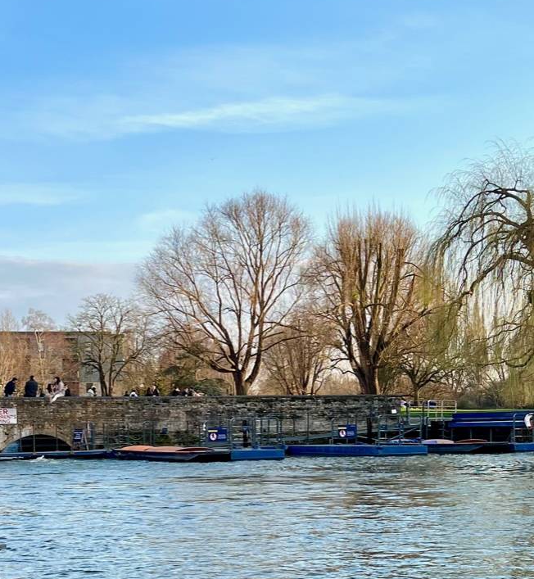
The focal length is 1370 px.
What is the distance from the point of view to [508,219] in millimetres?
53130

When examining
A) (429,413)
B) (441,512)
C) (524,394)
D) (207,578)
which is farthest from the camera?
(429,413)

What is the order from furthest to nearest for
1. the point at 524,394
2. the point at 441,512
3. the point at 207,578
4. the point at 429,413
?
the point at 429,413, the point at 524,394, the point at 441,512, the point at 207,578

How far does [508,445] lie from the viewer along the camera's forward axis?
57.6m

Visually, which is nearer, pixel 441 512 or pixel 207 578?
pixel 207 578

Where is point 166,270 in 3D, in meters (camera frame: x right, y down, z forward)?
(-5.48, -1.02, 74.84)

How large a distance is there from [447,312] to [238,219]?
76.2ft

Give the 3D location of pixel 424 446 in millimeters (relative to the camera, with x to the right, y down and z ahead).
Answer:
(6708, 6710, 58694)

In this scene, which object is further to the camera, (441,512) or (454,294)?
(454,294)

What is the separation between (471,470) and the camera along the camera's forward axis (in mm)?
44383

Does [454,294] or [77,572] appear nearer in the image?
[77,572]

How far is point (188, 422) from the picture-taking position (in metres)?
64.1

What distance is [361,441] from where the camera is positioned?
65.6m

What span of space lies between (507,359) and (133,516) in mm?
26557

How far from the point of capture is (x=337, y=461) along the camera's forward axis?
53.1 m

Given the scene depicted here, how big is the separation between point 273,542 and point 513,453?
34.6 metres

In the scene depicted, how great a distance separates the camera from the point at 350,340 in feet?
235

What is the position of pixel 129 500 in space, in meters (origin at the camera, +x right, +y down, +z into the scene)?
(-3.31, 5.10, 32.91)

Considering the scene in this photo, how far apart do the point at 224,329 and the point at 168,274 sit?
4284 mm

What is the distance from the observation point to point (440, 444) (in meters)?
59.5

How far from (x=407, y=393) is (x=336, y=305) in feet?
27.4

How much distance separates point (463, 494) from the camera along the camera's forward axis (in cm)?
3376

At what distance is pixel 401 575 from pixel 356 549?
3420mm
